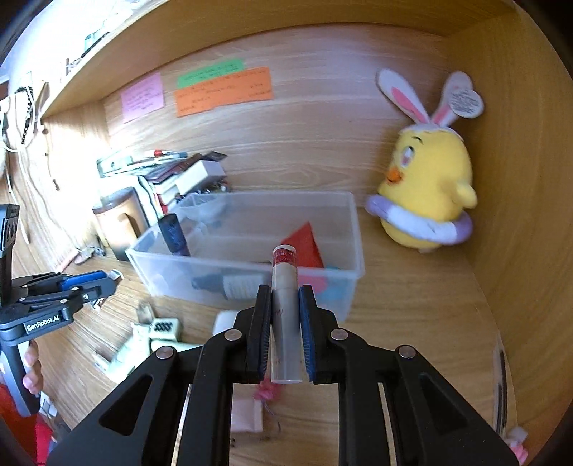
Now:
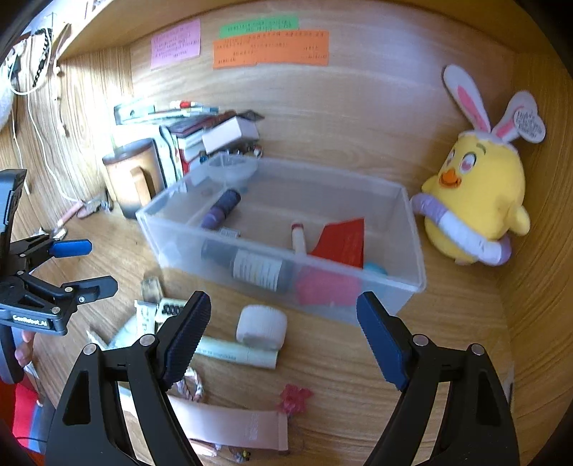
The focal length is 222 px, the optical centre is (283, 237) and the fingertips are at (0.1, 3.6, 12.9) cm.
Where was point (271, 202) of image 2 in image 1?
[243, 230]
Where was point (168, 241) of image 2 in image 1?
[155, 272]
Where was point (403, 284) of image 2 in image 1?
[344, 271]
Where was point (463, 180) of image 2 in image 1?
[405, 173]
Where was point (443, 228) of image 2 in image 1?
[392, 221]
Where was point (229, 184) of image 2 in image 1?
[204, 220]
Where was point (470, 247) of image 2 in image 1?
[421, 232]
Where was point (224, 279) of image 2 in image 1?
[205, 298]
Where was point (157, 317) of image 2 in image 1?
[151, 333]
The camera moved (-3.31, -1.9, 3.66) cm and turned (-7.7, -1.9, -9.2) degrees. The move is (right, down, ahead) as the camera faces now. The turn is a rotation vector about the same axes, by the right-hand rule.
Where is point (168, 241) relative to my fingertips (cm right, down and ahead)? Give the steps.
In image 1: (155, 272)
Lens distortion: too large to triangulate
Depth ≈ 19.4 cm
Right of the camera ≈ -11.1 cm
Down from the camera ≈ 0.3 cm
Offset = (right, down, depth) - fingertips = (-11.1, 0.3, 19.4) - (0.1, 3.6, 12.9) = (-11.2, -3.3, 6.5) cm
Between the fingers? no
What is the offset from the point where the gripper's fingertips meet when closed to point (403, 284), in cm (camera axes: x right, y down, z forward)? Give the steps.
In image 1: (344, 271)
Lens distortion: too large to triangulate
Depth ≈ 13.1 cm
Right of the camera ≈ 8.1 cm
Down from the camera ≈ 3.1 cm
Offset = (right, down, depth) - fingertips = (8.1, 3.1, 13.1) - (0.1, 3.6, 12.9) = (8.0, -0.5, 0.2) cm
Between the fingers? no
